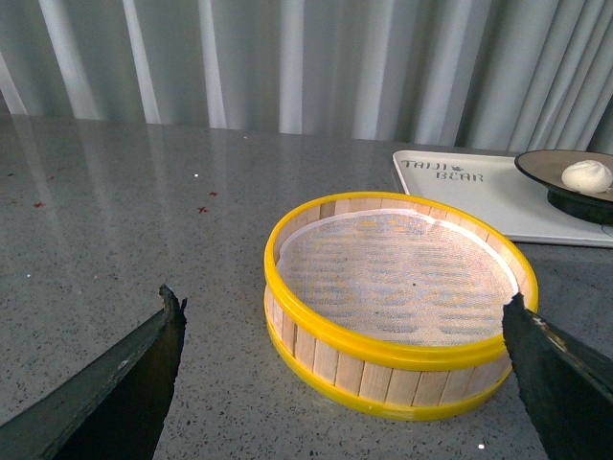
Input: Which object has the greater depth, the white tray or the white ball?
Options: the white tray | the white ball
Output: the white tray
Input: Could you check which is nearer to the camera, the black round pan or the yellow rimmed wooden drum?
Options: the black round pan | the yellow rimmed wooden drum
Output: the yellow rimmed wooden drum
